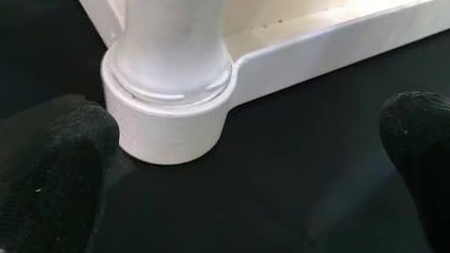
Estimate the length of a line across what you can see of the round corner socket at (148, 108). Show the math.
Real span: about 5.3 cm
Opposite edges: (106, 100), (224, 124)
Apparent span = sqrt((224 - 106)^2 + (124 - 100)^2) = 120 px
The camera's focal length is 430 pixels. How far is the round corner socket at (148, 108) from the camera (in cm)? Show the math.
Distance = focal length * real span / apparent span = 430 * 5.3 / 120 = 19.0 cm
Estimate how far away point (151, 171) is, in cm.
19.0
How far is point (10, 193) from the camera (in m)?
0.065
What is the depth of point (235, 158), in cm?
20.2
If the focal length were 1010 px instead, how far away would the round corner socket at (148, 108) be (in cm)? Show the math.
Distance = focal length * real span / apparent span = 1010 * 5.3 / 120 = 44.6 cm
